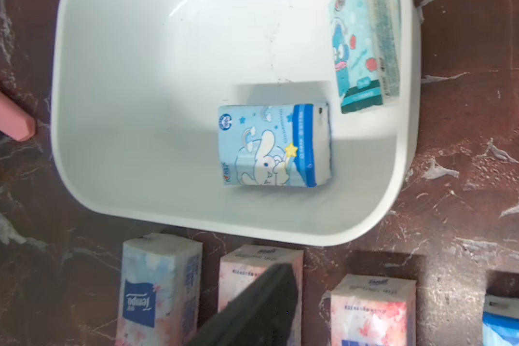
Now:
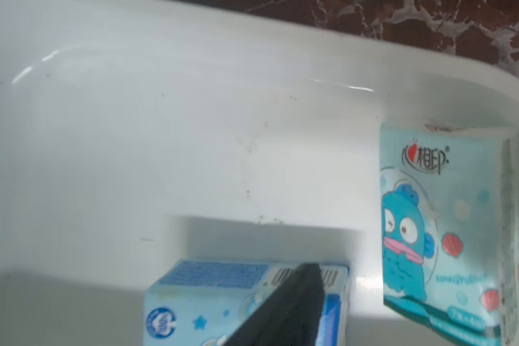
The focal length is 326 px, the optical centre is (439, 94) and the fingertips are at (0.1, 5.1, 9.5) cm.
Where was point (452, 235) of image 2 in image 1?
[352, 36]
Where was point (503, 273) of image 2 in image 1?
[381, 52]
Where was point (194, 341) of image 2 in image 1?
[240, 130]
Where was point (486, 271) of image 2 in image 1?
[366, 47]
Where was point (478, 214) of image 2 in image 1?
[358, 15]
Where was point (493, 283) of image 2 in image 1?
[371, 54]
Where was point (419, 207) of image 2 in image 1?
[342, 33]
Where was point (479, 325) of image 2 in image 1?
[368, 82]
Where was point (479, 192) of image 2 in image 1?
[358, 2]
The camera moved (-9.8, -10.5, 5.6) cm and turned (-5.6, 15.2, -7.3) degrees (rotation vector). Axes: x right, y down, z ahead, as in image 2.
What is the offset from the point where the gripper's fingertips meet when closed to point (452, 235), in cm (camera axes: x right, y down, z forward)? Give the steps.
Same point in image 1: (352, 36)
Lens distortion: small
With the camera's turn undone = (352, 36) rotated by (5.6, -15.2, 7.3) degrees = (258, -25)
Disparity in y = -25 − 235 = -260 px
Pixels from centre = -25 − 94 = -119 px
Depth = (focal length × move down − pixels from centre × move ahead) ÷ disparity = (326 × (-10.5) − (-119) × 5.6) ÷ (-260) = (-3423 − (-666.4)) ÷ (-260) = -2756.6 ÷ (-260) = 10.6 cm
Right of the camera ≈ 0.4 cm
Down from the camera ≈ 4.3 cm
From the fingertips = (right, down, depth) − fingertips = (0.4, 4.3, 10.6) − (0.1, 5.1, 9.5) = (0.3, -0.8, 1.1) cm
Would the fingertips close on that exact spot? maybe
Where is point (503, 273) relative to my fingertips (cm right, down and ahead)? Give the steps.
Same point in image 1: (381, 52)
Lens distortion: small
With the camera's turn undone = (381, 52) rotated by (5.6, -15.2, 7.3) degrees = (292, 0)
Disparity in y = 0 − 273 = -273 px
Pixels from centre = 0 − 94 = -94 px
Depth = (focal length × move down − pixels from centre × move ahead) ÷ disparity = (326 × (-10.5) − (-94) × 5.6) ÷ (-273) = (-3423 − (-526.4)) ÷ (-273) = -2896.6 ÷ (-273) = 10.6 cm
Right of the camera ≈ 2.1 cm
Down from the camera ≈ 5.5 cm
From the fingertips = (right, down, depth) − fingertips = (2.1, 5.5, 10.6) − (0.1, 5.1, 9.5) = (2.0, 0.4, 1.1) cm
Would the fingertips close on that exact spot? maybe
